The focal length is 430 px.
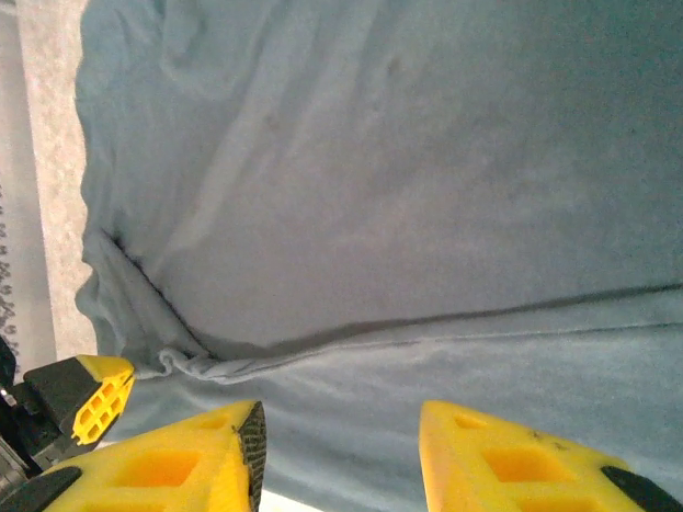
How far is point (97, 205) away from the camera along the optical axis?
48.1 centimetres

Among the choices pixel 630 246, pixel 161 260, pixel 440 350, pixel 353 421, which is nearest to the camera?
pixel 630 246

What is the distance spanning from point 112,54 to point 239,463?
475 millimetres

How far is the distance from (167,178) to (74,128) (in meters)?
0.236

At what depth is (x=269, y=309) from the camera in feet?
0.961

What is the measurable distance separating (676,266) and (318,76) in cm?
19.6

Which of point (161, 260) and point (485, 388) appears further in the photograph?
point (161, 260)

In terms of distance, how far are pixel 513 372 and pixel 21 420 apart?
31.0cm

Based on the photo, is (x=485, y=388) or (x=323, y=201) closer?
(x=485, y=388)

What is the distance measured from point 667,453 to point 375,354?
12.9 cm

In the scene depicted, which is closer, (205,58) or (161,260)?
(205,58)

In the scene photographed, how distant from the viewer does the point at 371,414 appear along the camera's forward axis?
23.8cm

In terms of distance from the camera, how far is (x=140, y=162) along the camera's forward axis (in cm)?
40.3

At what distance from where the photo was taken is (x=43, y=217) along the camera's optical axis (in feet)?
2.027

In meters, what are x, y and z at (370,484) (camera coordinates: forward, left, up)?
(0.240, -0.016, -0.128)

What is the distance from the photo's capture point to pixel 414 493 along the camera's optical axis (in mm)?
221

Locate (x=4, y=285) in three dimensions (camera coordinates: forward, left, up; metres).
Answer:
(0.625, 0.496, -0.044)

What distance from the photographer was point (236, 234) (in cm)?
31.2

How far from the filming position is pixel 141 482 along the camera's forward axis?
68 millimetres

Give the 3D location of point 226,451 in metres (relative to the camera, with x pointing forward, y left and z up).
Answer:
(0.068, 0.018, -0.031)

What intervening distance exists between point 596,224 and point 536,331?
0.161 feet

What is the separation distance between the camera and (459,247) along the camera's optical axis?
0.200 meters

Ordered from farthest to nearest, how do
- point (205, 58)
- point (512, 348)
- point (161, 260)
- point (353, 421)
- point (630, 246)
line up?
point (161, 260) → point (205, 58) → point (353, 421) → point (512, 348) → point (630, 246)
